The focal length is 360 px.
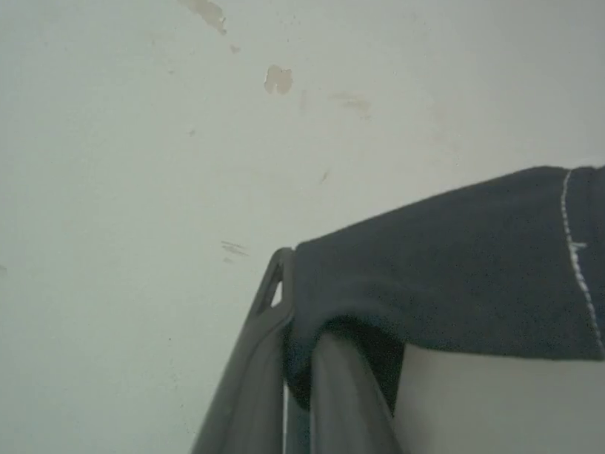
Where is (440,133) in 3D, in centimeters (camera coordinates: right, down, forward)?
(7.7, -5.2, 19.8)

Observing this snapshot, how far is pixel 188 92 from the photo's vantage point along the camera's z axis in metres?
0.177

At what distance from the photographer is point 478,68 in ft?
0.643

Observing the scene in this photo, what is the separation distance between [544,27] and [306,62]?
0.143 meters

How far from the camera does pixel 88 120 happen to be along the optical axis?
0.587ft

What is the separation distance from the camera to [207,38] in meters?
0.175

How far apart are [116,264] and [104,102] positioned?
3.19 inches

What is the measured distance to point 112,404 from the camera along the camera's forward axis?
7.23 inches

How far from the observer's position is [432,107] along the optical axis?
0.195 m

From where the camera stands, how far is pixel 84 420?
0.600ft

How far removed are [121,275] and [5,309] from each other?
0.057m

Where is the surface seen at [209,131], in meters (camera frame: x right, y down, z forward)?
(-0.046, -0.047, 0.178)

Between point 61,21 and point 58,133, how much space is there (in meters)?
0.053

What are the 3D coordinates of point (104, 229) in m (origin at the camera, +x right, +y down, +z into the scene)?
(-0.095, 0.001, 0.176)

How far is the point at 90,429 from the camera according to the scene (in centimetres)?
18.4

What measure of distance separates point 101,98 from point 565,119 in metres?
0.259

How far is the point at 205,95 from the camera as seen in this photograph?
17.6 centimetres

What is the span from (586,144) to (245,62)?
20.5 centimetres
